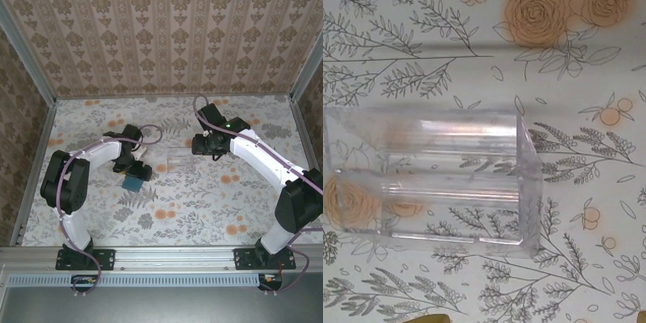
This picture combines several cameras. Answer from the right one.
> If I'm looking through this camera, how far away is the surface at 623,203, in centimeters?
Around 22.9 cm
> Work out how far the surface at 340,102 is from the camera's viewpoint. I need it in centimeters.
Around 28.2 cm
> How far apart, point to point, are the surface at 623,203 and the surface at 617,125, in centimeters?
Around 4.7 cm
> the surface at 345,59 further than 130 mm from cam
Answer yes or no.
Yes
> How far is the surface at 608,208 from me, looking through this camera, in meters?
Around 0.231 m
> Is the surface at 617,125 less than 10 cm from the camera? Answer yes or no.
No
